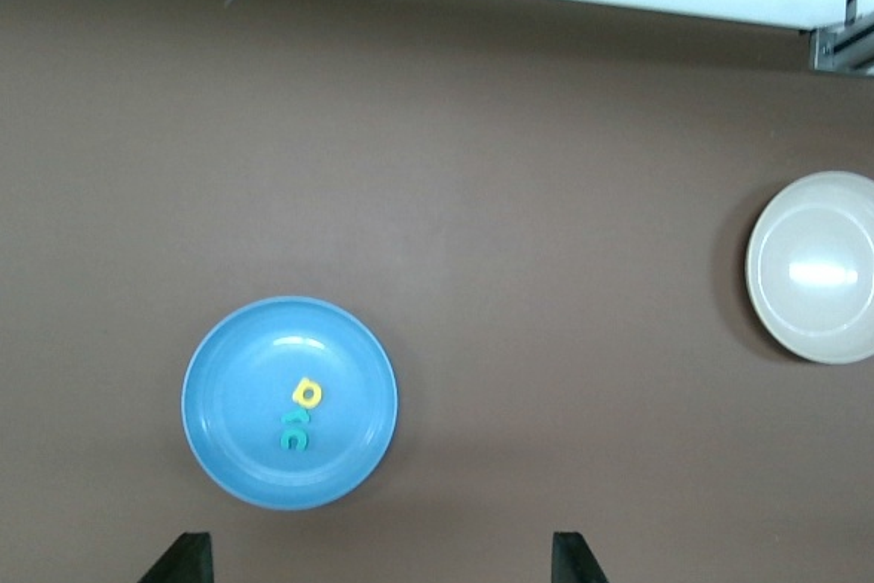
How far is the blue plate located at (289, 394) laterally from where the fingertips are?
116 millimetres to the left
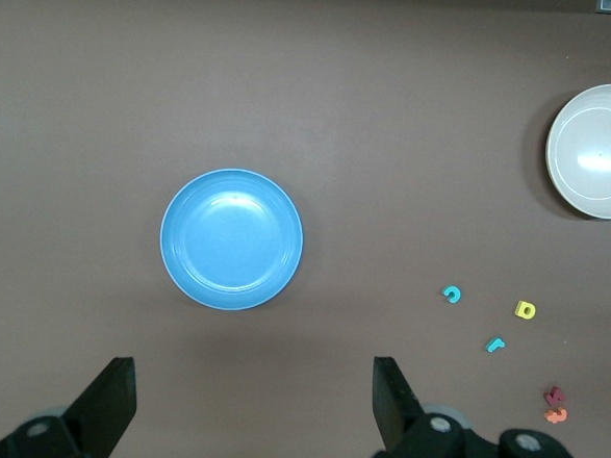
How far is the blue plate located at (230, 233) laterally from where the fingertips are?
63 millimetres to the left
